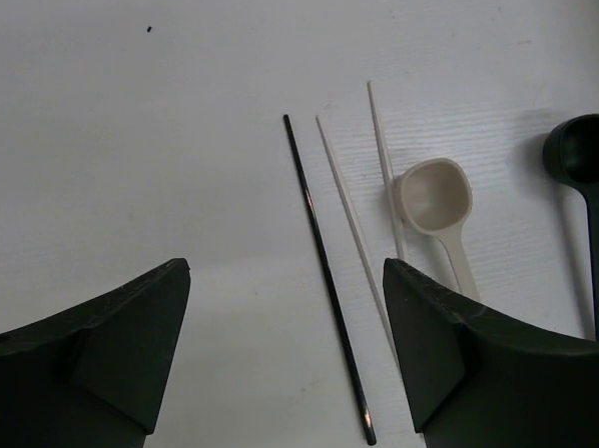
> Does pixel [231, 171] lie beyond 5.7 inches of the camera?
yes
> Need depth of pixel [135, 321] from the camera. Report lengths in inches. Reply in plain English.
Looking through the camera, pixel [135, 321] is about 4.0 inches away.
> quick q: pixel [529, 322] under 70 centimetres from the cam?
yes
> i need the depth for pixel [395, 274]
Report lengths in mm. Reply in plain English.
The z-distance from the camera to pixel [395, 274] is 131 millimetres.
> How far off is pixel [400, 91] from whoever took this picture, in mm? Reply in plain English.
Along the camera's viewing axis, pixel [400, 91] is 276 millimetres out.
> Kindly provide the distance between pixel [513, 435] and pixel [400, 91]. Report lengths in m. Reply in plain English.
The estimated distance from pixel [400, 91] to pixel [513, 435] is 0.250 metres.
